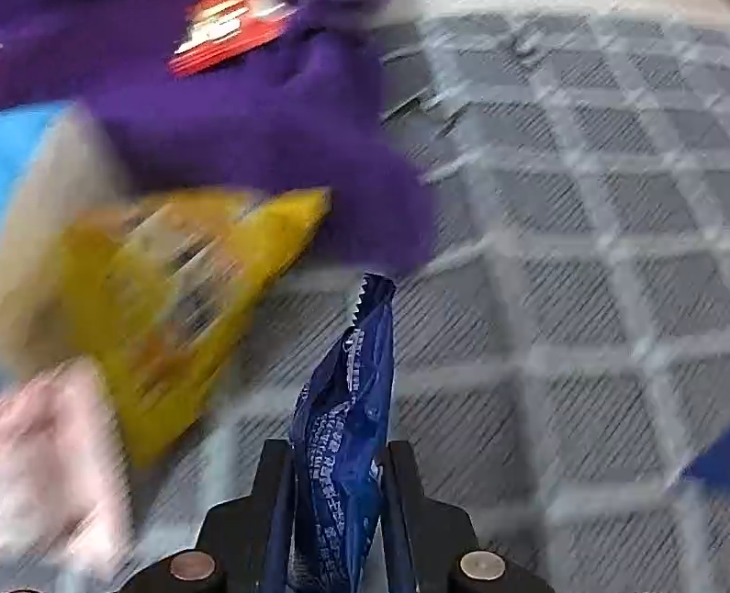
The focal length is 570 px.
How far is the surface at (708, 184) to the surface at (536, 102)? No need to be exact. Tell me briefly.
Somewhere around 7 cm.
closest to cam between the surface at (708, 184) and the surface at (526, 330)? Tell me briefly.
The surface at (526, 330) sits closer.
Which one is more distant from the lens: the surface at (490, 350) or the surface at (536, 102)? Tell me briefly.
The surface at (536, 102), it's more distant.
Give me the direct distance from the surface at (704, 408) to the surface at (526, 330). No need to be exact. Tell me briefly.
Best guess: 5 cm.
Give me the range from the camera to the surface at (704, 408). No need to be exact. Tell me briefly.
Roughly 13 cm from the viewpoint.
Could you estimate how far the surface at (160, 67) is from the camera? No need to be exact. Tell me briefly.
It's roughly 23 cm from the lens.
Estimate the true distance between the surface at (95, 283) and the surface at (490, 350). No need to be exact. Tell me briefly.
Around 10 cm, point to point.
